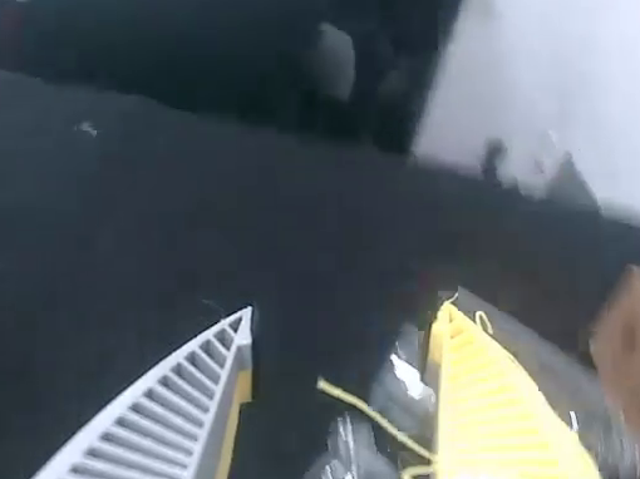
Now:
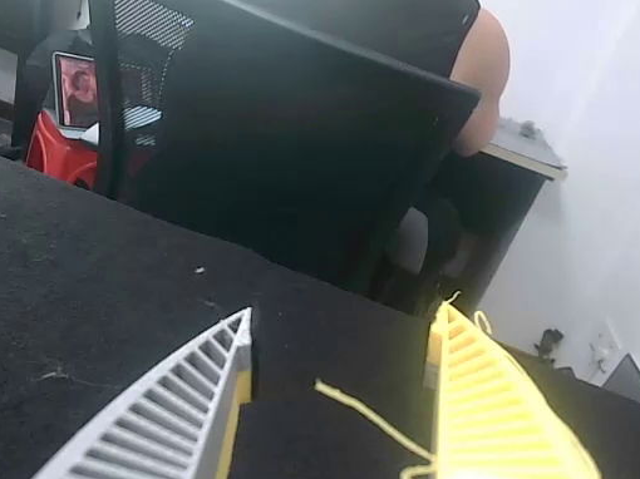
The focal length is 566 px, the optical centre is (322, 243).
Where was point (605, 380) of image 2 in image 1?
[546, 183]
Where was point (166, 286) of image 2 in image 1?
[56, 159]
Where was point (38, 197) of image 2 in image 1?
out of view
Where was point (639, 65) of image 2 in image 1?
out of view
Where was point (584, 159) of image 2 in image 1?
out of view
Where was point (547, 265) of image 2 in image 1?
[485, 74]
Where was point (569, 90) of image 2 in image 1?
out of view
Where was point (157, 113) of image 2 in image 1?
out of view
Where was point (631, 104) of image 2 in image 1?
out of view
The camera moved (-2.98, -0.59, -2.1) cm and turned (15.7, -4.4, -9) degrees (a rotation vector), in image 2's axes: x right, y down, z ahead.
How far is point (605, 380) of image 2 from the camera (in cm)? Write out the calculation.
Match in image 1: (546, 183)
Lens distortion: small
With the camera's turn undone = (546, 183) rotated by (-15.7, 4.4, 9) degrees = (597, 381)
Parallax in x = 597 - 605 = -8 px, too small to triangulate
Depth ≈ 135.3 cm
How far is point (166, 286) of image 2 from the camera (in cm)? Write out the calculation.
Match in image 1: (56, 159)
Lens distortion: small
With the camera's turn undone = (56, 159) rotated by (-15.7, 4.4, 9) degrees = (114, 279)
Parallax in x = 114 - 166 = -52 px
Pixels from centre = 114 - 322 = -208 px
Depth = (focal length × move right - pixels from centre × move ahead) / parallax = (566 × (-2.98) - (-208) × (-2.1)) / (-52) = (-1686.68 - 436.8) / (-52) = -2123.48 / (-52) = 40.8 cm
